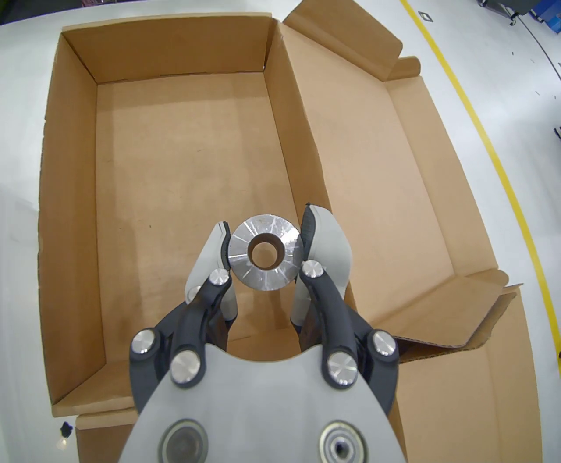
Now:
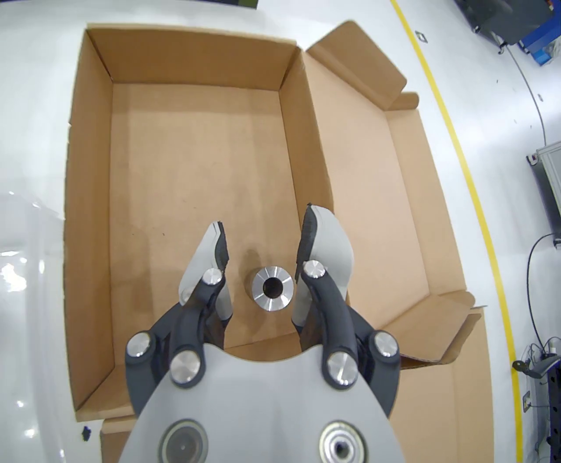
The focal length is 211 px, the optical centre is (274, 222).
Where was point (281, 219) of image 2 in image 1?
[274, 202]
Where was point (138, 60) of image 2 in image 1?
[116, 56]
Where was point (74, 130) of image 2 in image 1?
[50, 126]
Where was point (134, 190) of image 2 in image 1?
[120, 184]
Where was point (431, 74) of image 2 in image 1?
[440, 52]
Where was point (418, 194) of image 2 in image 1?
[431, 166]
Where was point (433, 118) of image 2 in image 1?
[447, 97]
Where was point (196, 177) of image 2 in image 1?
[181, 166]
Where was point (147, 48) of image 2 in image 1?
[123, 43]
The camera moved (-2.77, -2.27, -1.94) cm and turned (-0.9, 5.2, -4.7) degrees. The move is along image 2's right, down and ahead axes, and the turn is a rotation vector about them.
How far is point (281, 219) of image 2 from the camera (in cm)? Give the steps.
Match in image 1: (274, 202)
Lens distortion: small
With the camera's turn undone = (274, 202) rotated by (0.9, -5.2, 4.7) degrees = (257, 198)
Disparity in x = 257 − 281 = -24 px
Pixels from centre = 257 − 274 = -17 px
Depth = (focal length × move right − pixels from centre × move ahead) / disparity = (211 × (-2.77) − (-17) × (-1.94)) / (-24) = (-584.47 − 32.98) / (-24) = -617.45 / (-24) = 25.7 cm
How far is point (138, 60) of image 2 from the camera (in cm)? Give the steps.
Match in image 1: (116, 56)
Lens distortion: too large to triangulate
Depth ≈ 21.2 cm
